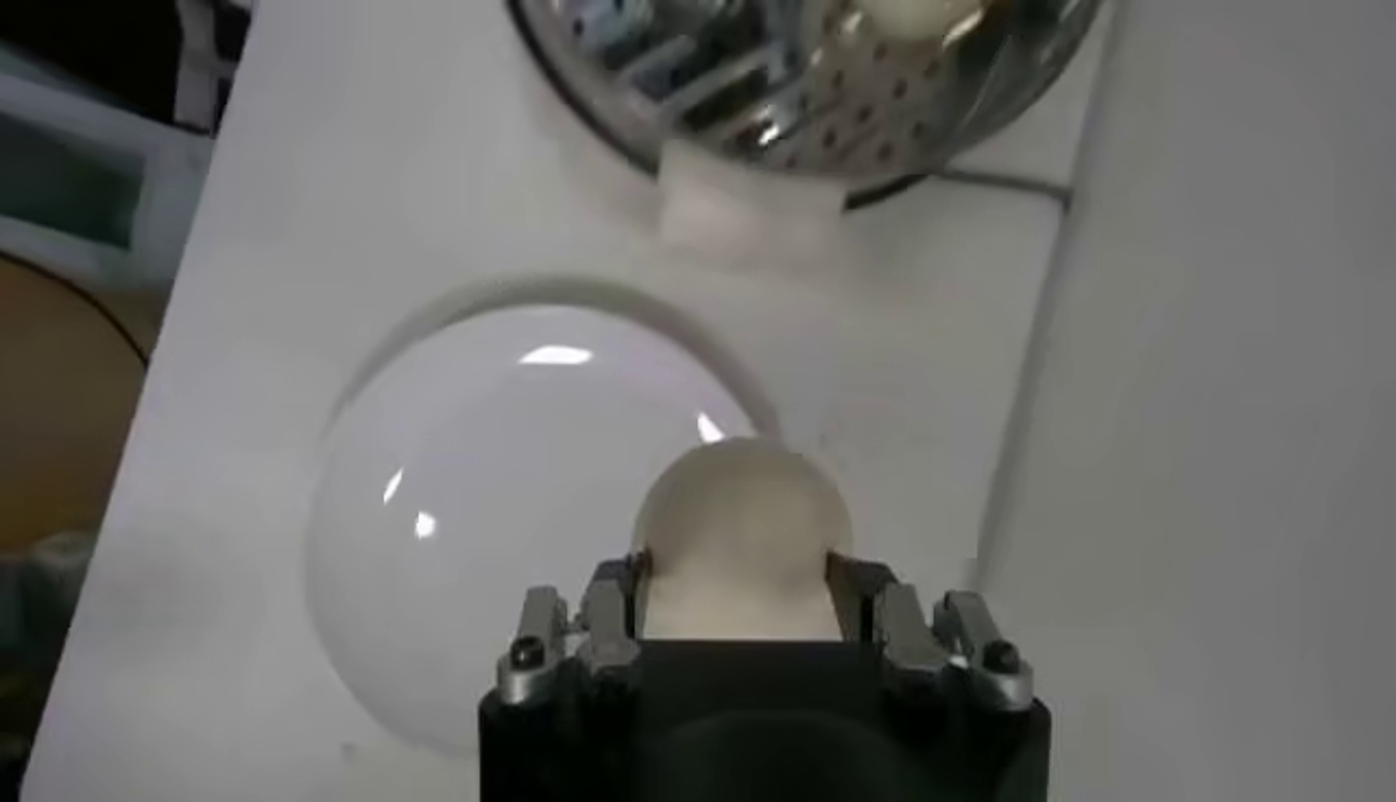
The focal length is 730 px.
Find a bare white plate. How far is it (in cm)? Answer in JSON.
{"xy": [502, 447], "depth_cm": 49.0}
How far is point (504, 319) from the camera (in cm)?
47.3
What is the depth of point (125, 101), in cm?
85.1
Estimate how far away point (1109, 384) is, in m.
0.491
